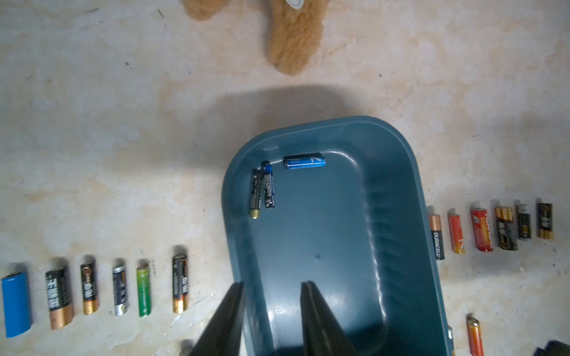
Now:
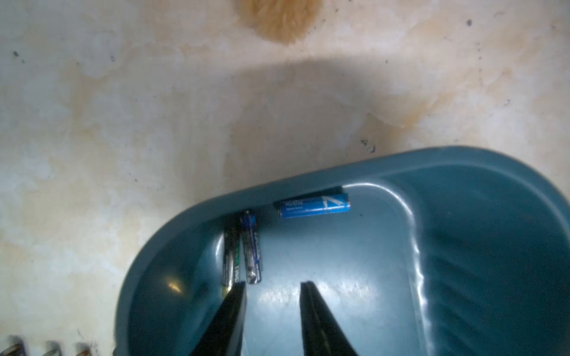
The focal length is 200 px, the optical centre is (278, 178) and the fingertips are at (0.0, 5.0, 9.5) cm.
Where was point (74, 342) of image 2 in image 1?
[137, 258]
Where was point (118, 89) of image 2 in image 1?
[191, 90]
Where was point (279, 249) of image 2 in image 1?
[285, 187]
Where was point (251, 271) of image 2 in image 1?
[269, 199]
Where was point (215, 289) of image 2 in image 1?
[244, 212]
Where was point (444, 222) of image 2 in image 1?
[372, 169]
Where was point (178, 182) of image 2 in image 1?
[224, 147]
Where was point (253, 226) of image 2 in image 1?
[271, 172]
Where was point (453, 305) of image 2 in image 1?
[381, 218]
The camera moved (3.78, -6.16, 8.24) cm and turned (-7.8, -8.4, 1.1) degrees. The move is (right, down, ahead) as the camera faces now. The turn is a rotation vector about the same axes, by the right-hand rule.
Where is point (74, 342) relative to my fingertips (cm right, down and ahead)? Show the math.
Match in image 1: (137, 258)
Lens distortion: small
Corrected for the turn = (137, 258) rotated by (7.8, 8.4, -1.1) degrees = (183, 225)
Shift in y = 225 - 342 = -117 px
Pixels from centre = 225 - 178 = 47 px
Depth = (focal length * move down - pixels from centre * move ahead) / shift = (200 * (-6.16) - 47 * 8.24) / (-117) = (-1232 - 387.28) / (-117) = -1619.28 / (-117) = 13.8 cm
Right of the camera: about -14.2 cm
Down from the camera: about 10.7 cm
Offset = (right, down, depth) - fingertips = (-14.2, 10.7, 13.8) - (0.0, 5.0, 9.5) = (-14.2, 5.7, 4.3) cm
Between the fingers? no
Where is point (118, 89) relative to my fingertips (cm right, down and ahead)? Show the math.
Match in image 1: (191, 90)
Lens distortion: small
Corrected for the turn = (191, 90) rotated by (7.8, 8.4, -1.1) degrees = (217, 63)
Shift in x = 217 - 118 = 99 px
Pixels from centre = 217 - 278 = -61 px
Depth = (focal length * move right - pixels from centre * move ahead) / shift = (200 * 3.78 - (-61) * 8.24) / 99 = (756 - (-502.64)) / 99 = 1258.64 / 99 = 12.7 cm
Right of the camera: about -10.2 cm
Down from the camera: about -5.3 cm
Offset = (right, down, depth) - fingertips = (-10.2, -5.3, 12.7) - (0.0, 5.0, 9.5) = (-10.2, -10.3, 3.2) cm
Between the fingers? no
